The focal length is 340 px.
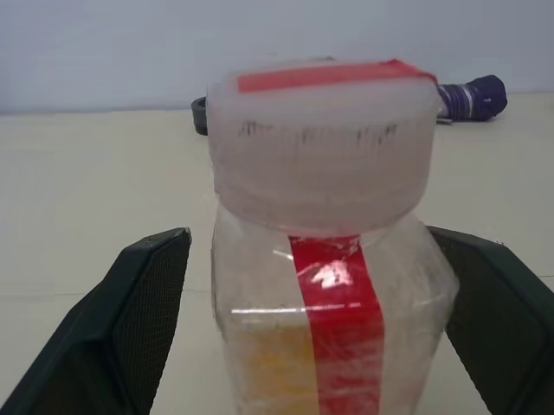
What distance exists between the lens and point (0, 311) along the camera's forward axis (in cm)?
22.3

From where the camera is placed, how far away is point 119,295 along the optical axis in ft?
0.204

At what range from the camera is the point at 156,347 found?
0.237 ft

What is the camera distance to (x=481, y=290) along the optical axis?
0.072 metres

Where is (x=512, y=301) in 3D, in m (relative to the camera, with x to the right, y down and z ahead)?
(0.044, 0.017, 0.064)

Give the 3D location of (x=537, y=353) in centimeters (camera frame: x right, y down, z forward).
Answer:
(4.5, 2.5, 5.9)

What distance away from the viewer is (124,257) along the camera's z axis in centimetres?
7.3

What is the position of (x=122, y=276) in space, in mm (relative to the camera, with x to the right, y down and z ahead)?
(-31, 13, 67)

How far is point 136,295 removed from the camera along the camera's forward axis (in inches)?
2.54

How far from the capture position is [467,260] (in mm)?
76

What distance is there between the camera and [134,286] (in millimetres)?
65

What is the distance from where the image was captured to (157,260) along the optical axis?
2.96 inches

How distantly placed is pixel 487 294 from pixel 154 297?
69 mm
